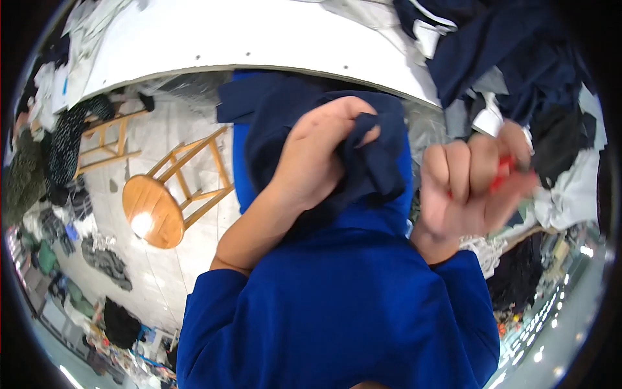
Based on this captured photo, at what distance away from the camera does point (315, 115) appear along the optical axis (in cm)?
15.5

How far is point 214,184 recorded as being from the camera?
114.5cm

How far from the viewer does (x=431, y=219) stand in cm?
15.4

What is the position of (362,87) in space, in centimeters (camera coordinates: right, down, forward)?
(10.6, -20.9, 33.5)

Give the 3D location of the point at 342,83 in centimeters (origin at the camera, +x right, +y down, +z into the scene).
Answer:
(6.6, -21.1, 33.1)

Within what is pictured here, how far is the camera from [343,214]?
30.9 cm

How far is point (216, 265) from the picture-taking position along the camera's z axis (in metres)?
0.285

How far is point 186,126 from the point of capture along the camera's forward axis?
0.934 m

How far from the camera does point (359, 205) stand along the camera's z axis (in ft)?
1.045

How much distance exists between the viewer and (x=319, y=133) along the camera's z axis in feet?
0.488

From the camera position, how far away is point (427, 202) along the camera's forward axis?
0.155 meters
